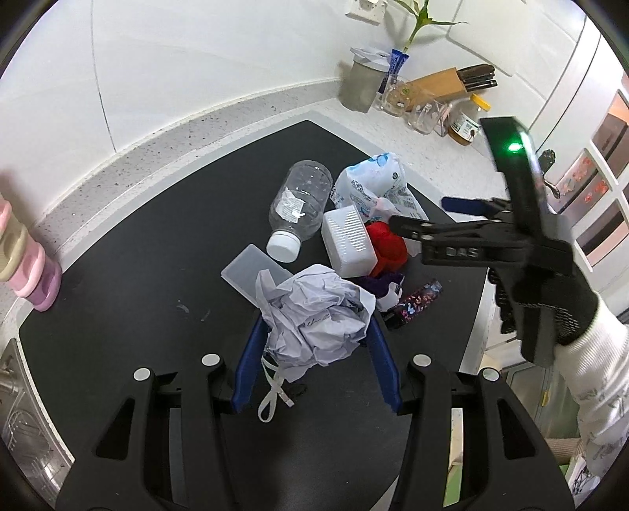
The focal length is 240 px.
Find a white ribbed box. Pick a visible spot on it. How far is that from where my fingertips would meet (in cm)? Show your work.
Where the fingertips would meet: at (313, 317), depth ≈ 13.1 cm
White ribbed box: at (344, 233), depth ≈ 24.8 cm
Forward = object depth - fingertip depth = 24.8 - 13.1 = 11.7 cm
Right of the fingertips ≈ 3.2 cm
Down from the fingertips ≈ -5.7 cm
Distance = √(forward² + right² + down²) = √(11.7² + 3.2² + (-5.7)²) = 13.4 cm
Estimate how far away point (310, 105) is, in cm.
48.3
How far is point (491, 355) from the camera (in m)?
1.136
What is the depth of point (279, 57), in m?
0.324
